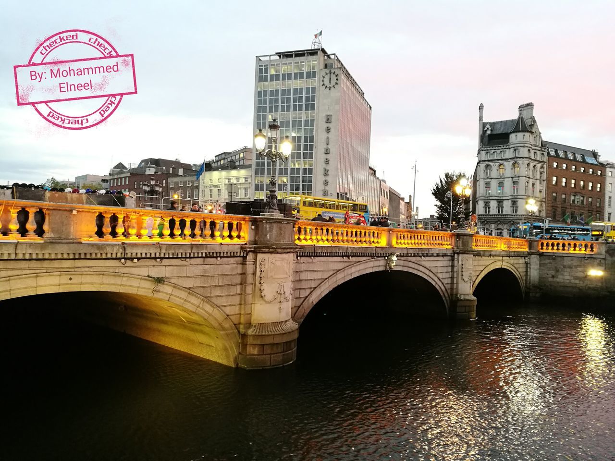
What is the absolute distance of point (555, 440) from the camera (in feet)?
35.3

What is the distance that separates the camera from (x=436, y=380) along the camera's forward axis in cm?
1469

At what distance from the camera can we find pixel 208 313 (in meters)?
12.2

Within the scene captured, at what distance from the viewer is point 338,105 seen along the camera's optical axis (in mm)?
66438

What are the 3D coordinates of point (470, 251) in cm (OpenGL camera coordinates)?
(877, -115, -2323)

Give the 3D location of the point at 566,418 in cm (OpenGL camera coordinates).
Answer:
(718, -522, -1198)

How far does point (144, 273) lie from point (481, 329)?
17.8m

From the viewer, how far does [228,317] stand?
1273 cm

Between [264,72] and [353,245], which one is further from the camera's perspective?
[264,72]

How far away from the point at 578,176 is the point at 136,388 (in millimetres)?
81788

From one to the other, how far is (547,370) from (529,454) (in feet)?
23.7

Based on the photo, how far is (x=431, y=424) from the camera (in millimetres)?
11227

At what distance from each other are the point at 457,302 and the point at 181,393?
52.6 ft

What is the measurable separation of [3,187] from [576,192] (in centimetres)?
8286

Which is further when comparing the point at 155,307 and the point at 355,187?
the point at 355,187

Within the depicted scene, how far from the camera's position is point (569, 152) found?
75062mm

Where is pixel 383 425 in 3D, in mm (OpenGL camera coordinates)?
(1962, -5021, -11141)

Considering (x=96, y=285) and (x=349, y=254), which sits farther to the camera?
(x=349, y=254)

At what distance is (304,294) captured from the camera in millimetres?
15078

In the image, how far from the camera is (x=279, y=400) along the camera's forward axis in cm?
1209

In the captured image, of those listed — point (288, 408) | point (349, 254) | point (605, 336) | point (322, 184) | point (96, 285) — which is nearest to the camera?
point (96, 285)

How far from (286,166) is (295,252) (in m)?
58.9

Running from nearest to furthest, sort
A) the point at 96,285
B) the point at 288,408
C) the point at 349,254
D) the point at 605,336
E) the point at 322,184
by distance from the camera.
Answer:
the point at 96,285 → the point at 288,408 → the point at 349,254 → the point at 605,336 → the point at 322,184
